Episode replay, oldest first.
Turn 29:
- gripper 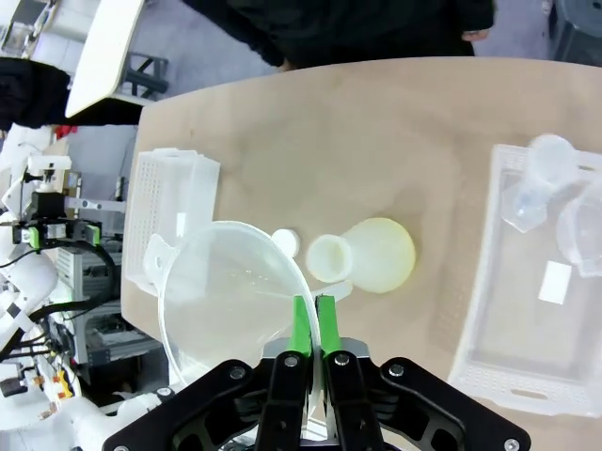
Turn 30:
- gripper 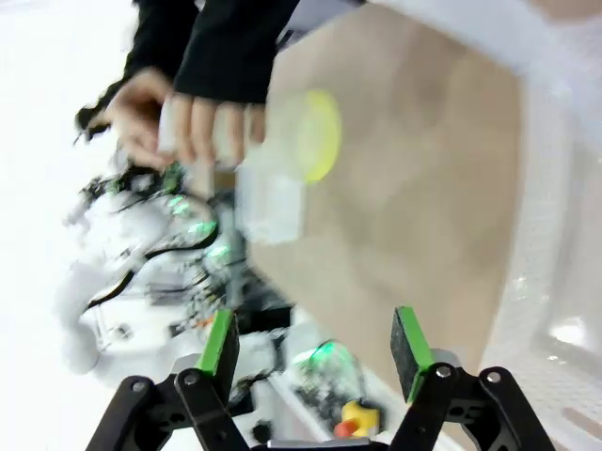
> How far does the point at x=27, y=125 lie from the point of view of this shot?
293.8 centimeters
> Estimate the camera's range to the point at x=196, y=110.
28.4 centimeters
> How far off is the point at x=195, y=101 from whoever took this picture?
28.2 centimeters
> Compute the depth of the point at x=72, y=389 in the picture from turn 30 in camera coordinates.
273.2 centimeters
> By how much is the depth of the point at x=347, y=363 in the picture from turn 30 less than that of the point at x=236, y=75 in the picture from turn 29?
96.3 centimeters
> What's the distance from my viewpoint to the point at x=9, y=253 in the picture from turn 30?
303.2 centimeters
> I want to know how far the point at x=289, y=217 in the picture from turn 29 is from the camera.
55.7 centimeters
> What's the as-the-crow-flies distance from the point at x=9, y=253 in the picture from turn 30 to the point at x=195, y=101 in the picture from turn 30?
446.6 centimeters
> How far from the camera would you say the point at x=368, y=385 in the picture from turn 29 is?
10.0 centimeters
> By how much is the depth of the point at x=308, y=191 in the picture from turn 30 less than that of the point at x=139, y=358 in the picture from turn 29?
168.2 centimeters
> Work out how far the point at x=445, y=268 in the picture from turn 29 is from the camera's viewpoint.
42.6 centimeters
